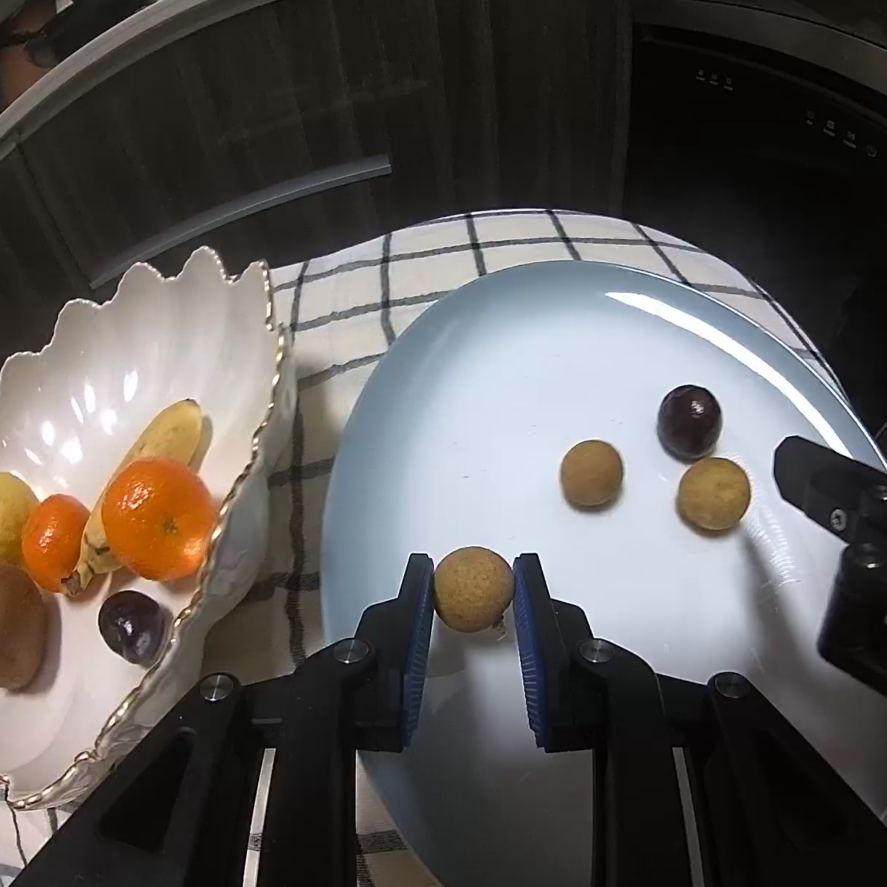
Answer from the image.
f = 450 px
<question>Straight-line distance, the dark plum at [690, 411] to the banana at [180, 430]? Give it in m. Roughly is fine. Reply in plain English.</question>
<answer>The distance separating the dark plum at [690, 411] and the banana at [180, 430] is roughly 0.22 m.</answer>
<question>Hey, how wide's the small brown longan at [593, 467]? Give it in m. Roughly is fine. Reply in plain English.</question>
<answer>The width of the small brown longan at [593, 467] is 0.02 m.</answer>
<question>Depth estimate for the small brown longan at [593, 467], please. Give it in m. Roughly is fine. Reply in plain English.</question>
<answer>The small brown longan at [593, 467] is at a depth of 0.15 m.</answer>
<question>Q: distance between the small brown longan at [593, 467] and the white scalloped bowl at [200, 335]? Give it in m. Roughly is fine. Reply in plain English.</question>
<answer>The segment joining the small brown longan at [593, 467] and the white scalloped bowl at [200, 335] has a length of 0.21 m.</answer>
